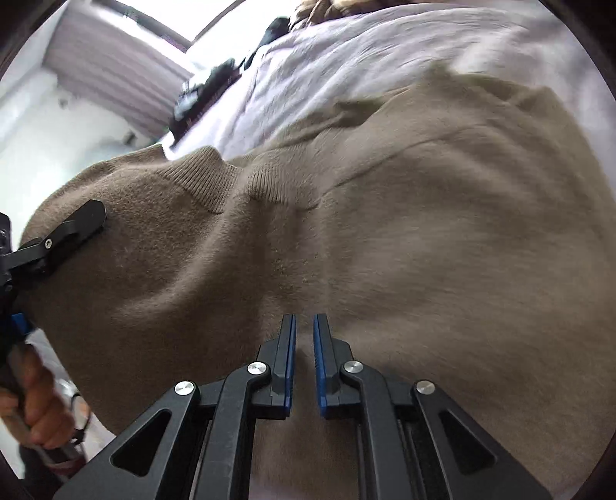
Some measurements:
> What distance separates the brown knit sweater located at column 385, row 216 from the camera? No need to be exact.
13 cm
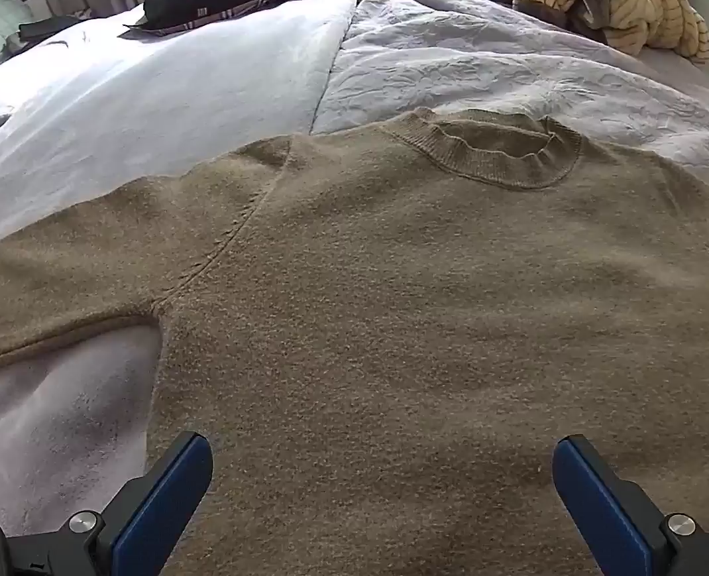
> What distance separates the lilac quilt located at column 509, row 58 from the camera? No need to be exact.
39 cm
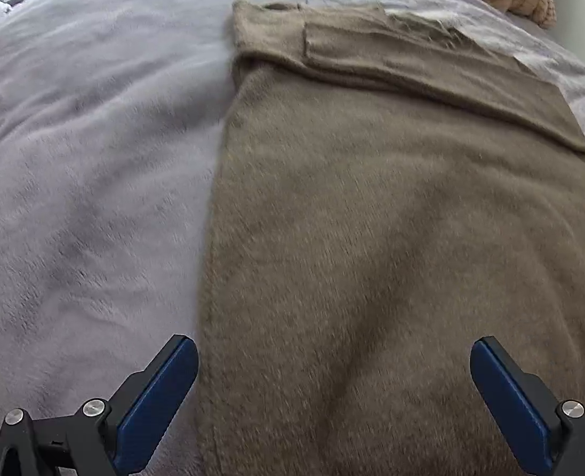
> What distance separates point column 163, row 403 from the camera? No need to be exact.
8 cm
